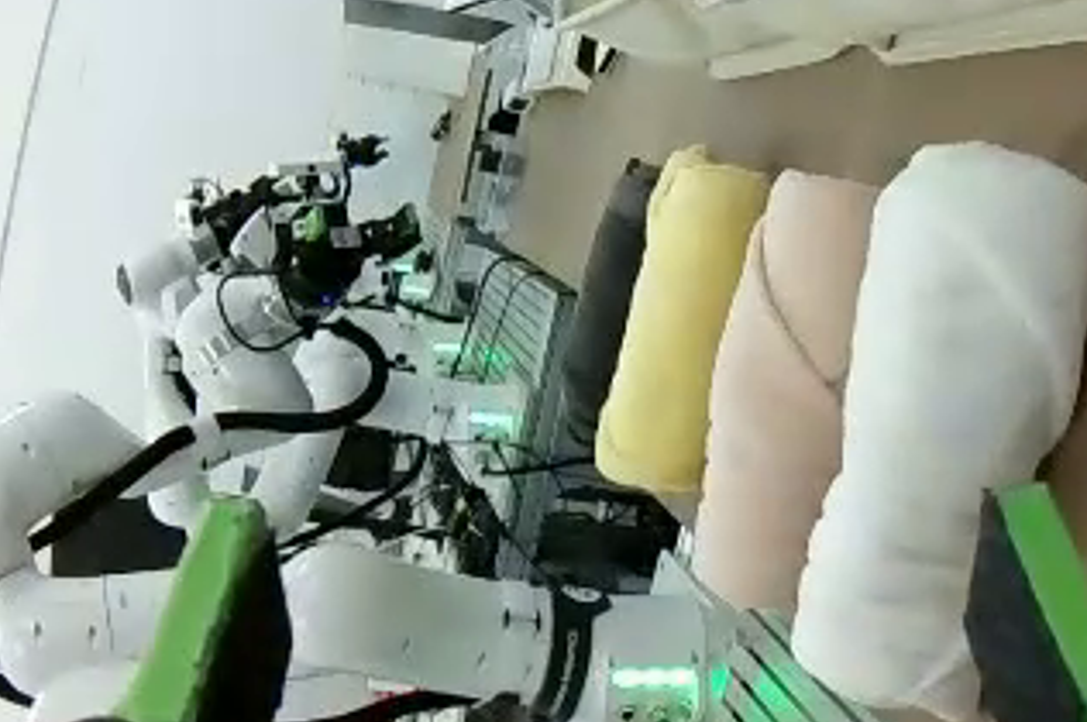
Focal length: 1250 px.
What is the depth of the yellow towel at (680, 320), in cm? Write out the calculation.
True size ≈ 20.6 cm
Endpoints: (641, 487), (717, 166)
Apparent size = √((717 - 641)² + (487 - 166)²) = 330 px
Distance = focal length × true size / apparent size = 1250 × 20.6 / 330 = 78.0 cm
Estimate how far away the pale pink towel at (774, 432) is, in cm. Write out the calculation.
True size ≈ 21.1 cm
Endpoints: (752, 607), (808, 178)
Apparent size = √((808 - 752)² + (607 - 178)²) = 433 px
Distance = focal length × true size / apparent size = 1250 × 21.1 / 433 = 60.9 cm
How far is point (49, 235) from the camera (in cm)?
438.6
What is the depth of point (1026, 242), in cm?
43.3
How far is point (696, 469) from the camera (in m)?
0.768
